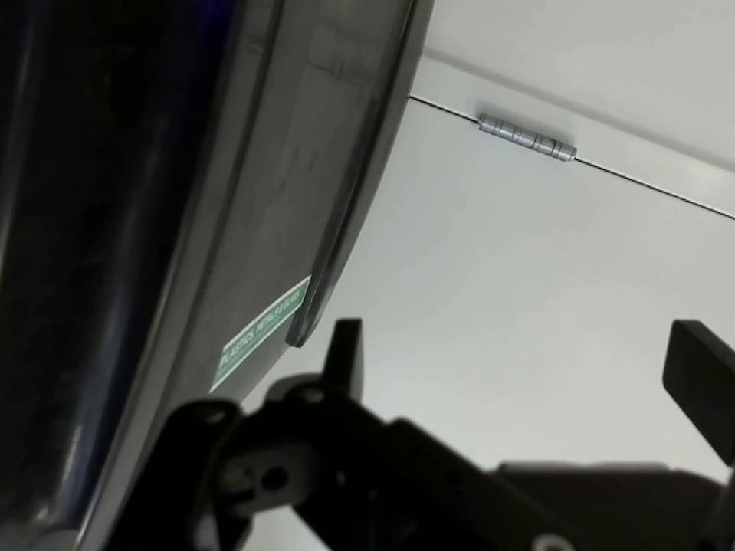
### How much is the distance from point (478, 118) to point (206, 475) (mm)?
Approximately 632 mm.

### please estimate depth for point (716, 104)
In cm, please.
Estimated at 61.5 cm.

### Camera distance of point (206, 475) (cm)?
Its depth is about 9.3 cm.

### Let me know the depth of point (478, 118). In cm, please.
Point (478, 118) sits about 66.4 cm away.

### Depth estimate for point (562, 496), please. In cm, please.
Around 8.7 cm.

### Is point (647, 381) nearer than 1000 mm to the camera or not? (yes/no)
Yes.

